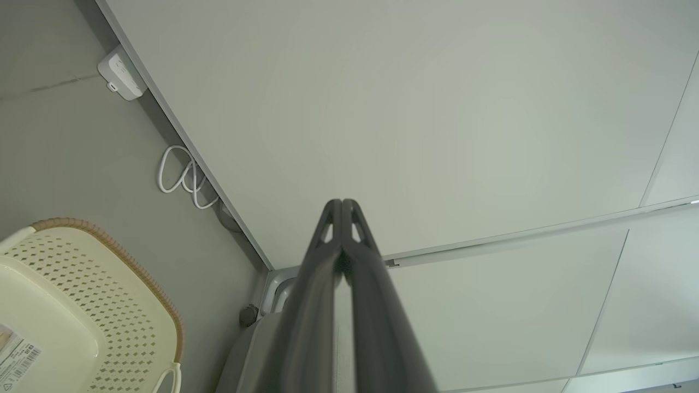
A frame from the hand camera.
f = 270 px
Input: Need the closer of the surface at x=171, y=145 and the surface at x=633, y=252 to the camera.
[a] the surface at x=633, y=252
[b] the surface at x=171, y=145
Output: b
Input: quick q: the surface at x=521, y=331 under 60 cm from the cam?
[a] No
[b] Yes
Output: a
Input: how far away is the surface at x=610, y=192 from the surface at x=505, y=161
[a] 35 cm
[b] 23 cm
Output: a
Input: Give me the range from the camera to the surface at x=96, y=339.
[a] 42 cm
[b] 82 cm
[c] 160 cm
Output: a
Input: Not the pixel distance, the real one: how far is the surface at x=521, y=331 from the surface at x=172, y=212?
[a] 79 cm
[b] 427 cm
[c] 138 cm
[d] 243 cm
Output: c
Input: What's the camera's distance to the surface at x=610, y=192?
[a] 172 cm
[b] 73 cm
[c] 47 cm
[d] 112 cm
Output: b
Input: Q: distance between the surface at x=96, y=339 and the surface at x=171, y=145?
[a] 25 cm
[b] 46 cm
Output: b
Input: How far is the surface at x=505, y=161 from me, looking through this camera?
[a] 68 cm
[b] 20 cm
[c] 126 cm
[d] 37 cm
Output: a
